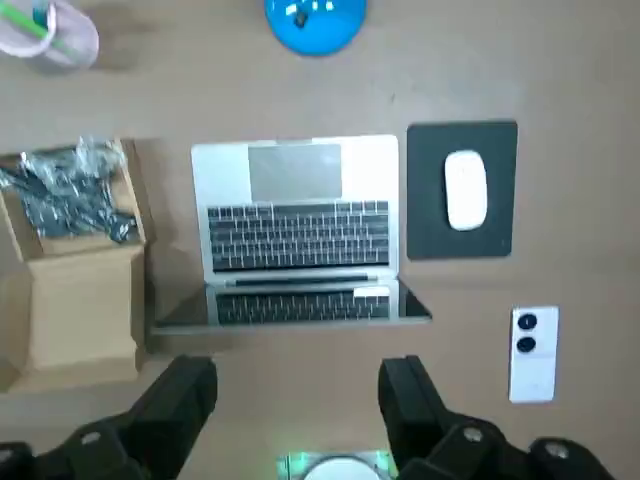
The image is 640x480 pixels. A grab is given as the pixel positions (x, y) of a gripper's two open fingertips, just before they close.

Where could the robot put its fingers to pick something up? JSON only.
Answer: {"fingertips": [[437, 193], [487, 187]]}

